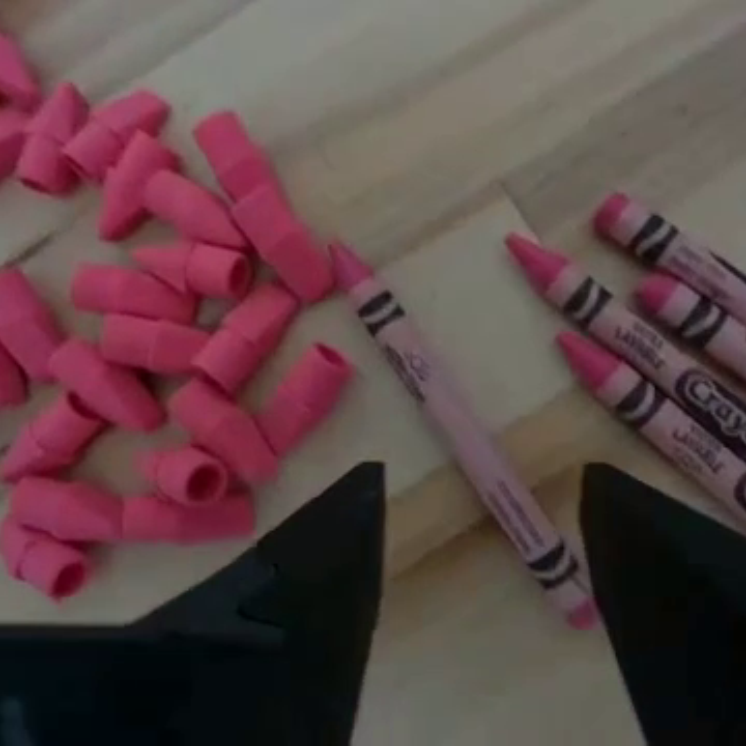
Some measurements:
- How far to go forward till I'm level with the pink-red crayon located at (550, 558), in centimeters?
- 1.5 cm.
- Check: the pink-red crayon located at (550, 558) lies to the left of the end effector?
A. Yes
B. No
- B
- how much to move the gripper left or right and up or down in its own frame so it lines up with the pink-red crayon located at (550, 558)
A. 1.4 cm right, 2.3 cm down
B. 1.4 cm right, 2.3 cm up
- A
